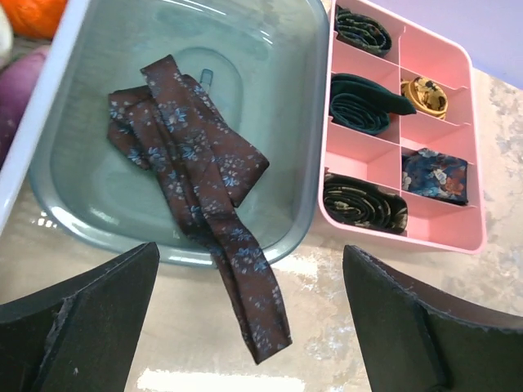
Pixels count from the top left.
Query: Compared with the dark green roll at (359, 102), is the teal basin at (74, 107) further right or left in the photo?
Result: Left
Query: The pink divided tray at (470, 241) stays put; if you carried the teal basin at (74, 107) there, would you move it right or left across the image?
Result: Right
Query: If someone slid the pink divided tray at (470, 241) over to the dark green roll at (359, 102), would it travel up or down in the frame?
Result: Up
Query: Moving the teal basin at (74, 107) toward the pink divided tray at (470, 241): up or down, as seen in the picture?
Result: Down
